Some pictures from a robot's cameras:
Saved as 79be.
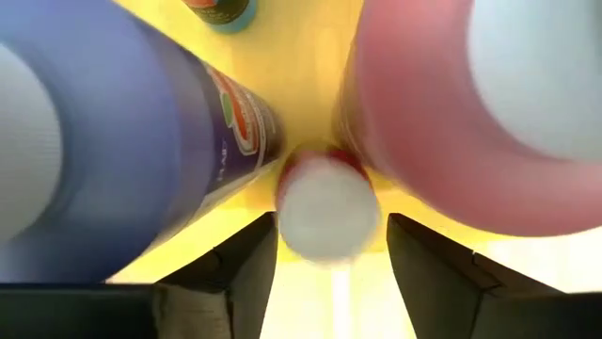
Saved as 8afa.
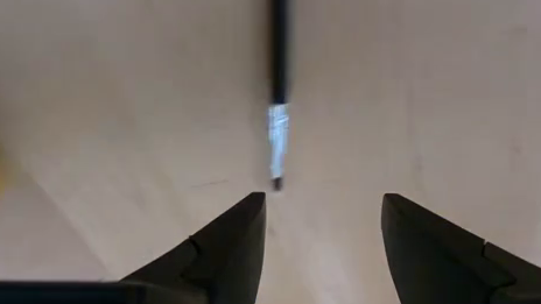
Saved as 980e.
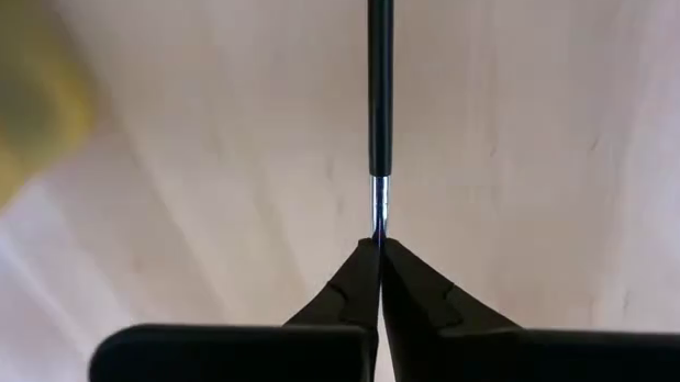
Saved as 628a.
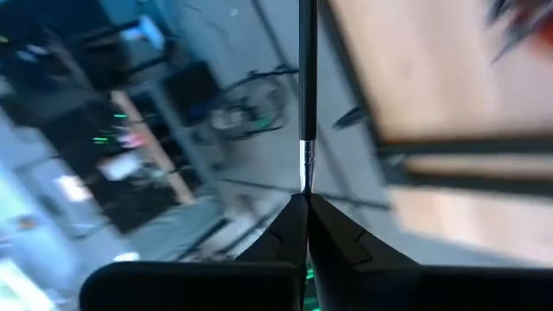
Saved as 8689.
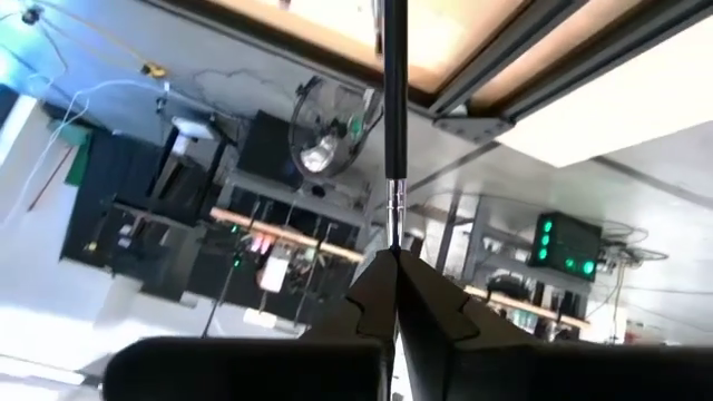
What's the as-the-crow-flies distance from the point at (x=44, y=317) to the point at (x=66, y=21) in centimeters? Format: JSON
{"result_cm": 358.7}
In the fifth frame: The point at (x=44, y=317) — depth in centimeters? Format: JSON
{"result_cm": 411.6}
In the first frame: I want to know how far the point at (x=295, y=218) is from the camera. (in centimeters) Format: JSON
{"result_cm": 9.0}
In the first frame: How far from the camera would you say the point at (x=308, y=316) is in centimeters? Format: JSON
{"result_cm": 19.1}
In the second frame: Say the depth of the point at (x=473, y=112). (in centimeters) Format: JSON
{"result_cm": 13.1}
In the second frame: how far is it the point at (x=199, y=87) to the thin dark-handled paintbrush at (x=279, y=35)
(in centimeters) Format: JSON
{"result_cm": 3.1}
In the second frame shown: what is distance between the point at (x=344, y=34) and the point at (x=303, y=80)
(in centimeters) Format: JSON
{"result_cm": 2.0}
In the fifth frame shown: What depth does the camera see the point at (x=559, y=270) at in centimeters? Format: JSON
{"result_cm": 292.4}
